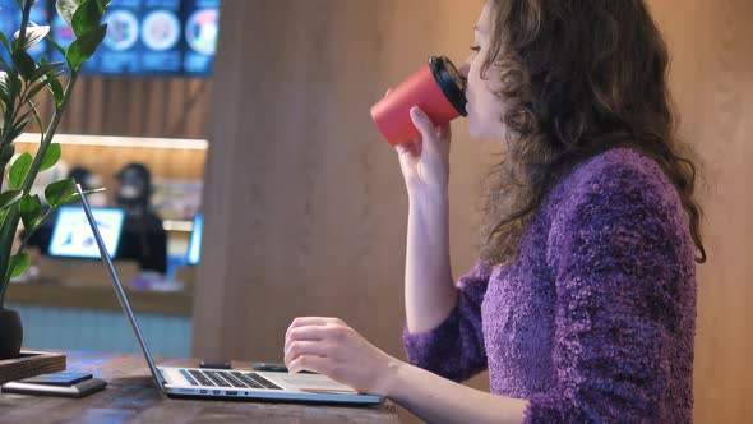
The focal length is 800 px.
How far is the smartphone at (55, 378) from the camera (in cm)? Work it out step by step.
Opposite edges: (26, 378), (91, 378)
True size across the line of sight ≈ 7.2 cm
Size in the image = 91 − 26 = 65 px
Depth = focal length × true size / size in the image = 800 × 7.2 / 65 = 88.6 cm
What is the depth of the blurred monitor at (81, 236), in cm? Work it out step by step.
Opposite edges: (52, 232), (121, 231)
True size across the line of sight ≈ 28.8 cm
Size in the image = √((121 − 52)² + (232 − 231)²) = 69 px
Depth = focal length × true size / size in the image = 800 × 28.8 / 69 = 333.9 cm
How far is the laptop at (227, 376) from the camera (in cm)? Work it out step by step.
Opposite edges: (76, 185), (383, 402)
True size across the line of sight ≈ 44.1 cm
Size in the image = √((383 − 76)² + (402 − 185)²) = 376 px
Depth = focal length × true size / size in the image = 800 × 44.1 / 376 = 93.8 cm
